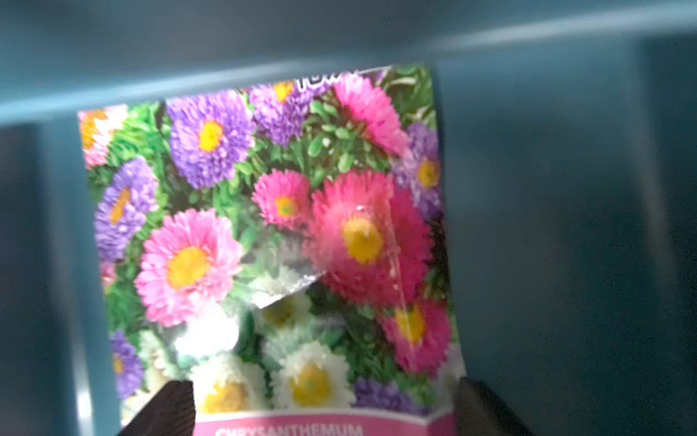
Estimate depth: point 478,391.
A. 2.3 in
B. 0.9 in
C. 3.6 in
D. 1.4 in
C
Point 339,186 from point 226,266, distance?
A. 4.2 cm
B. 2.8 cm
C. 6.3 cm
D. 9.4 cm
A
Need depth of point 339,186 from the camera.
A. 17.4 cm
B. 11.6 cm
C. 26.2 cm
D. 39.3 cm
B
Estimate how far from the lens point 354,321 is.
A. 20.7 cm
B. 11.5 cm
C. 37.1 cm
B
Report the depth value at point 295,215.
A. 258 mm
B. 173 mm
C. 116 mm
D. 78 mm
C
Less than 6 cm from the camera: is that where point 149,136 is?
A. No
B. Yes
A
